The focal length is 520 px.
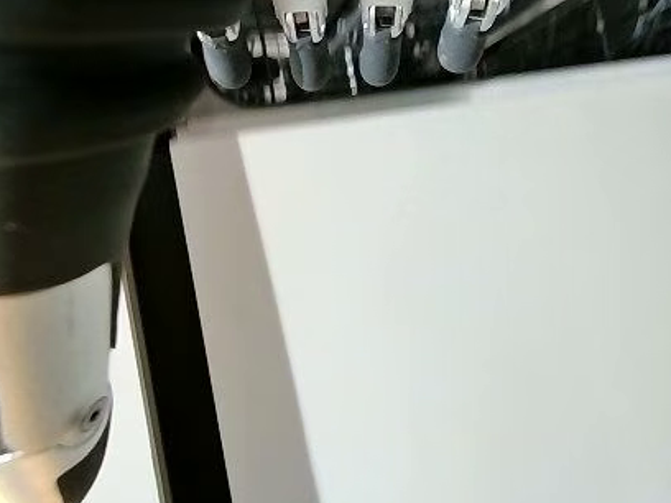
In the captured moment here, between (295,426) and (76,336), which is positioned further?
(295,426)

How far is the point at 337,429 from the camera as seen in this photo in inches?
11.32

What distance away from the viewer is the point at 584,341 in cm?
35.4

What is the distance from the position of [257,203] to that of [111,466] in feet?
0.45

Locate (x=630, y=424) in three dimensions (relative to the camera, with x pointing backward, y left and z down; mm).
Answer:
(-370, -195, 114)

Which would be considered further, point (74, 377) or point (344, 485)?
point (344, 485)

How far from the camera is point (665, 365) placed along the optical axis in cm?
38.2

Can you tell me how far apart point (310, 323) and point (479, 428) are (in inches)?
4.94

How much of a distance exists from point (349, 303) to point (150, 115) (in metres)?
0.24

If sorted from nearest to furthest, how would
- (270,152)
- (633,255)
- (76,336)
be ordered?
1. (76,336)
2. (270,152)
3. (633,255)

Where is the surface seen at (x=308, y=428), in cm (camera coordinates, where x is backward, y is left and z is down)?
(-28.0, 1.5, 9.2)

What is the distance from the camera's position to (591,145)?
357 mm

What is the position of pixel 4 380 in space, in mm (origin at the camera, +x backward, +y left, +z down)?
(-69, 44, 17)

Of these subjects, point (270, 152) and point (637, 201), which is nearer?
point (270, 152)

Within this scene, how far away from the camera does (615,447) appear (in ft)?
1.20

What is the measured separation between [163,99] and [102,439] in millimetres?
65

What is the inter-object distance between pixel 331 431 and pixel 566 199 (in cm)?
21.0

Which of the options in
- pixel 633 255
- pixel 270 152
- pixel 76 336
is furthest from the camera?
pixel 633 255

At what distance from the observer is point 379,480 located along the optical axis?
0.30 m

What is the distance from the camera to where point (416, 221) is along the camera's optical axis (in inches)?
12.03

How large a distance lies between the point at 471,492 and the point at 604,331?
0.14m

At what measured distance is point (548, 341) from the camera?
343 millimetres

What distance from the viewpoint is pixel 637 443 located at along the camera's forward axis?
373mm
